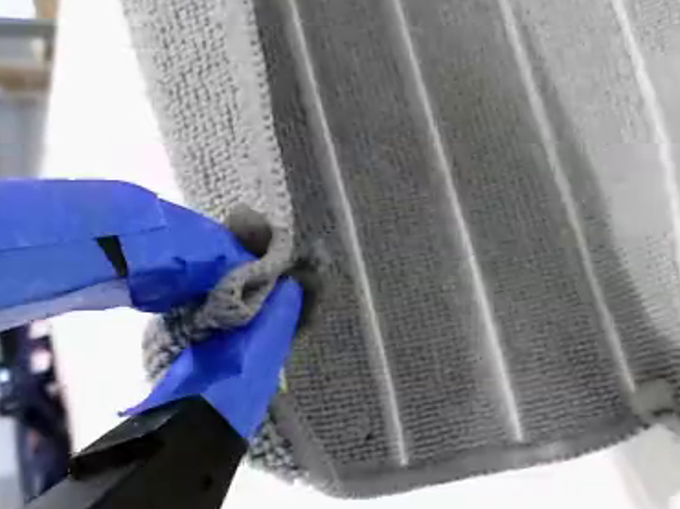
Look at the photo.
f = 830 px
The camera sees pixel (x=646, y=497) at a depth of 18.4 cm.
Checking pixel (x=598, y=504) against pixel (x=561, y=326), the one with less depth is pixel (x=561, y=326).
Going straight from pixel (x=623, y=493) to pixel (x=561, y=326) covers 4.9 cm.
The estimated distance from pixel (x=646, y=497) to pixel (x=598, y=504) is 1.4 cm.
